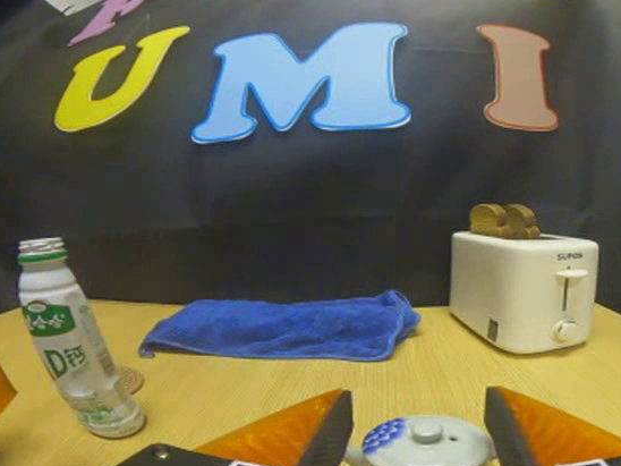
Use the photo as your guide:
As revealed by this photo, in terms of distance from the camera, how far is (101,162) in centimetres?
64.5

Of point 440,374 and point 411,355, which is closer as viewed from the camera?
point 440,374

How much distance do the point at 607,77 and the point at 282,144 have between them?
642 mm

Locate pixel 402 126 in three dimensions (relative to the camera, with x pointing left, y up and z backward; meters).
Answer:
(-0.139, 0.197, -0.562)

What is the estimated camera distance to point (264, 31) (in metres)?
0.603

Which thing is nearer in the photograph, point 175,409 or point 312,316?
point 175,409

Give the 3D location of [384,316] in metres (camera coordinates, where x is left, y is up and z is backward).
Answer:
(-0.091, -0.116, -0.441)

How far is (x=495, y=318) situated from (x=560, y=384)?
130 millimetres

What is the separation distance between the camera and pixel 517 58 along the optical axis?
54.2 centimetres

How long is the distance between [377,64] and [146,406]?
2.048 feet

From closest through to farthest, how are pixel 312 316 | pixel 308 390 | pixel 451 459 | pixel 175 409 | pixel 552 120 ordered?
1. pixel 451 459
2. pixel 175 409
3. pixel 308 390
4. pixel 312 316
5. pixel 552 120

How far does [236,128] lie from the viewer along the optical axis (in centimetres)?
59.5

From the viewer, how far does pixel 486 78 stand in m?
0.548

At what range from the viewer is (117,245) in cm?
66.3

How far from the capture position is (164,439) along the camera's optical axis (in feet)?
0.751

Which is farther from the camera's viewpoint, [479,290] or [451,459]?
[479,290]

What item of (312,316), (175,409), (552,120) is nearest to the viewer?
(175,409)

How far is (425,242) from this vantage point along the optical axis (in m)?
0.576

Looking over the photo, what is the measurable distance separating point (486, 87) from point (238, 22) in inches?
19.06

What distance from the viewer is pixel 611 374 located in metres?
0.248

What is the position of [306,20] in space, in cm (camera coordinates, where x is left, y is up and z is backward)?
(3.2, 45.2, -59.6)

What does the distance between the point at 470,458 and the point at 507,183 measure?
0.552 meters

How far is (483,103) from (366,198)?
0.275m
